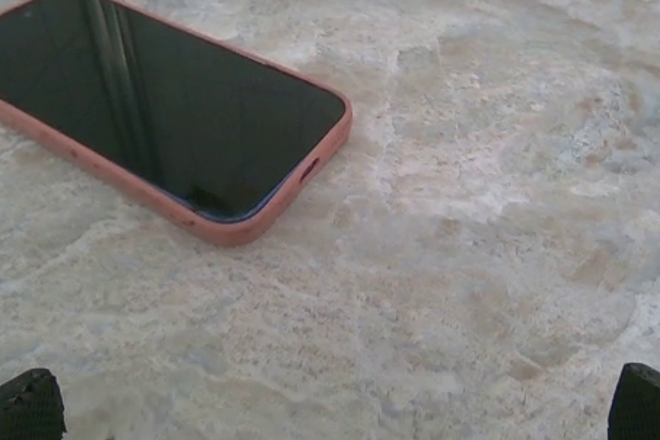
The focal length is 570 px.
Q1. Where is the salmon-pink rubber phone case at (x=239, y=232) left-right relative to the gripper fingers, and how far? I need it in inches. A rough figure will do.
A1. 1 in to the left, roughly.

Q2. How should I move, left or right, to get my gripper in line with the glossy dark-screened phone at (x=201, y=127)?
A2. Easy: left.

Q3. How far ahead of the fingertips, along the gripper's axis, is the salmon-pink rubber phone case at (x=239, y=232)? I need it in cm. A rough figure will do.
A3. 7 cm ahead.

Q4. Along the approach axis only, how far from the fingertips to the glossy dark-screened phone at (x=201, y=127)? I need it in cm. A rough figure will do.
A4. Estimated 11 cm.

